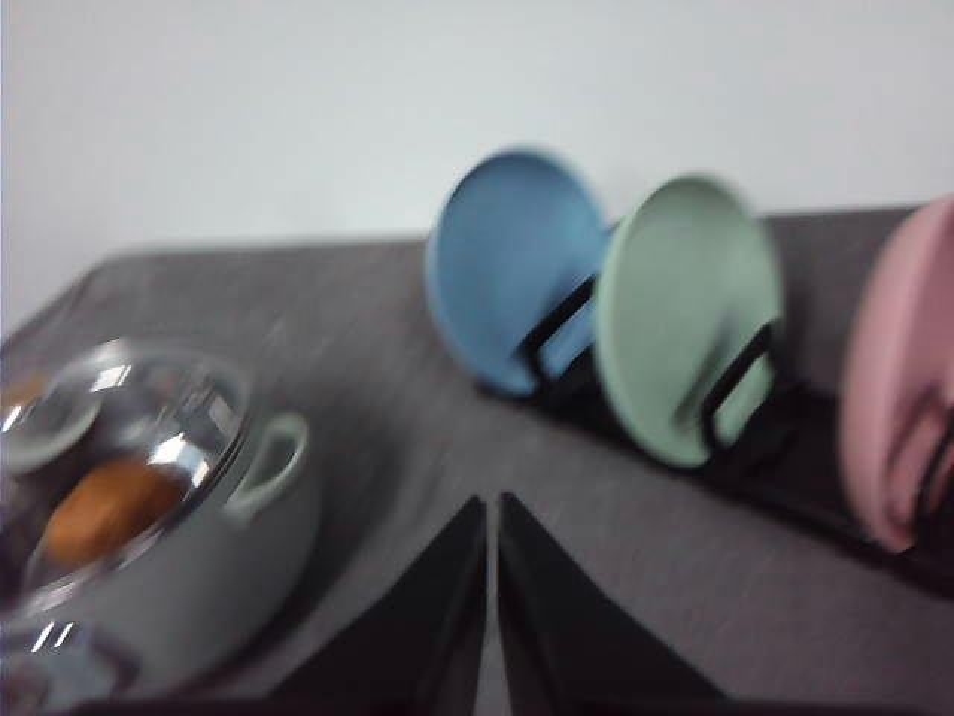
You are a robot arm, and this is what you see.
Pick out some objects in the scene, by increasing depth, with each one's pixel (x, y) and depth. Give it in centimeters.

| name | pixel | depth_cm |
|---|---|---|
| pink plate | [863, 504] | 34.3 |
| gray cooking pot | [148, 618] | 38.2 |
| orange food item | [117, 500] | 46.3 |
| green plate | [689, 278] | 48.0 |
| blue plate | [519, 231] | 56.4 |

